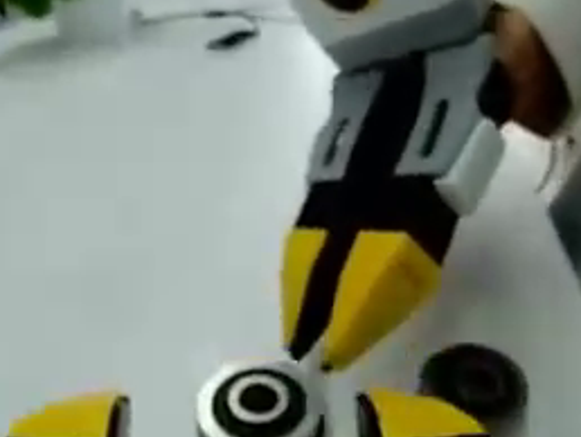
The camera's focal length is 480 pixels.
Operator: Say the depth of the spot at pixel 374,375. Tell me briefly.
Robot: About 181 mm from the camera.
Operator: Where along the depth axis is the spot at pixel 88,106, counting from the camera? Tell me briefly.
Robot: Approximately 452 mm.
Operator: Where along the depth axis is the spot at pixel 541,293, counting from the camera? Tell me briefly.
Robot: Somewhere near 218 mm.
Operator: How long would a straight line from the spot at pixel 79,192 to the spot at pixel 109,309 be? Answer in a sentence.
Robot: It comes to 123 mm.
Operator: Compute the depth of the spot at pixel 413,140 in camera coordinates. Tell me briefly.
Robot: 168 mm or so.
